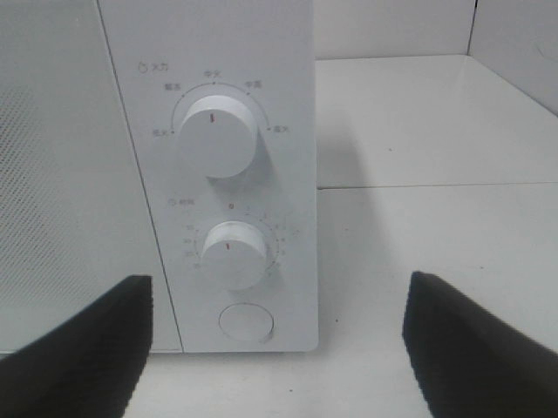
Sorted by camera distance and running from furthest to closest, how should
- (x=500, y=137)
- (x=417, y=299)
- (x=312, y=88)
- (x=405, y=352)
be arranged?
1. (x=500, y=137)
2. (x=405, y=352)
3. (x=312, y=88)
4. (x=417, y=299)

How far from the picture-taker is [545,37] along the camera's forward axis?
68.6cm

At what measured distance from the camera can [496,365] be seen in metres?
0.077

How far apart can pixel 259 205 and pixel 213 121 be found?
6.0 cm

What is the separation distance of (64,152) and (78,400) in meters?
0.176

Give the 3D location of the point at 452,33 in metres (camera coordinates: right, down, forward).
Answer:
(0.368, -0.339, 0.937)

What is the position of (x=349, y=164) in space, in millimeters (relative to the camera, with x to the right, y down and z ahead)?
(90, -36, 561)

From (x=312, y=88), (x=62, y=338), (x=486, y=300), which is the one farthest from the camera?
(x=486, y=300)

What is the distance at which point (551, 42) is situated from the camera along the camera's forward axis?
2.196ft

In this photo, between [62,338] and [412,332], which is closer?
[62,338]

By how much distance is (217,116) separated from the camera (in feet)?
0.645

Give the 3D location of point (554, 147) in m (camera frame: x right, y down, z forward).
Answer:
(0.362, -0.059, 0.578)

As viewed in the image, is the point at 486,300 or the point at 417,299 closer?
the point at 417,299

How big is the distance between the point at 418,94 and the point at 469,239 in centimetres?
41.6

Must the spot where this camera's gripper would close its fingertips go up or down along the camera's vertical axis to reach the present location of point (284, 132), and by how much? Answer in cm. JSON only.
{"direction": "up", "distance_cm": 6.1}

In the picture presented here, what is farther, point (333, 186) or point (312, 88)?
point (333, 186)

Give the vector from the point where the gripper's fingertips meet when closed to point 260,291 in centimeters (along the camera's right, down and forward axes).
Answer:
(-1.2, 3.0, 14.9)

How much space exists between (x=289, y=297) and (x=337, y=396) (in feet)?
0.251

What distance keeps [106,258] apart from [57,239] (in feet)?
0.097

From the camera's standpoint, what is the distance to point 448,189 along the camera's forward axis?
1.644ft

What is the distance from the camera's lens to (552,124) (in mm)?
642

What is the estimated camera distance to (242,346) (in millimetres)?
295

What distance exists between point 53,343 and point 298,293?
200 mm

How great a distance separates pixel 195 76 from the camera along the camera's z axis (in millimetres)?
204

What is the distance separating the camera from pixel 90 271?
0.266 m

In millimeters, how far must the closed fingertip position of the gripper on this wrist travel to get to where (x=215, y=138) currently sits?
103

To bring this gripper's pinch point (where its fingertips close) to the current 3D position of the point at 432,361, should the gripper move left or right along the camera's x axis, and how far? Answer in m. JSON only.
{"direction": "right", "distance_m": 0.036}
